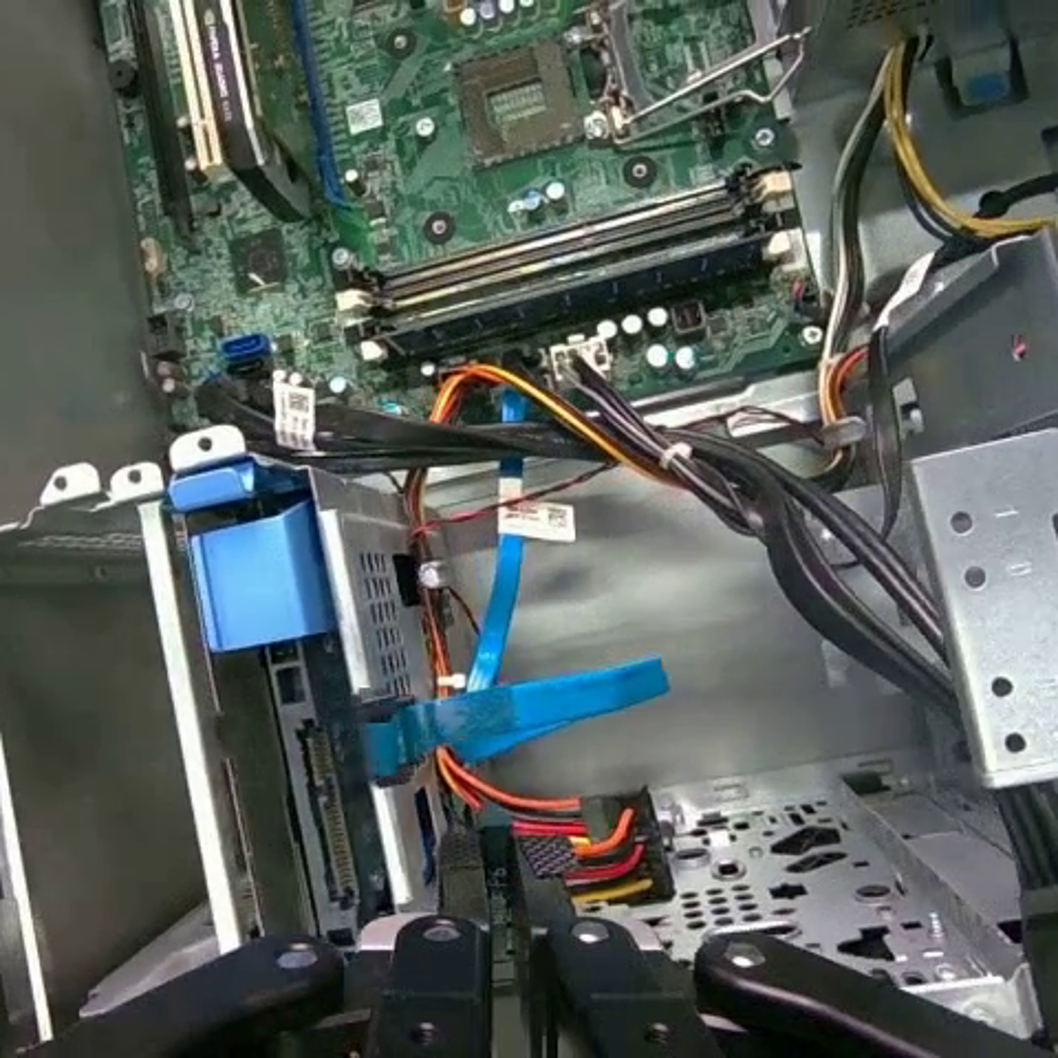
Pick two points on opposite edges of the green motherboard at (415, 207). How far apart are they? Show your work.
Physical size ≈ 24.9 cm
Edge pixels: (137, 207), (787, 207)
Size in the image = 787 - 137 = 650 px
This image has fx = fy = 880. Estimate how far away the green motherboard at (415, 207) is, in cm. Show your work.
Distance = focal length × physical size / size in the image = 880 × 24.9 / 650 = 33.7 cm
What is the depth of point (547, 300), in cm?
29.1
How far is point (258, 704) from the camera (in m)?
0.191
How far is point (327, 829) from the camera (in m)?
0.188
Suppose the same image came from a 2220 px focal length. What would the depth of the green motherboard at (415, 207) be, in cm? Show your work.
Distance = focal length × physical size / size in the image = 2220 × 24.9 / 650 = 85.0 cm
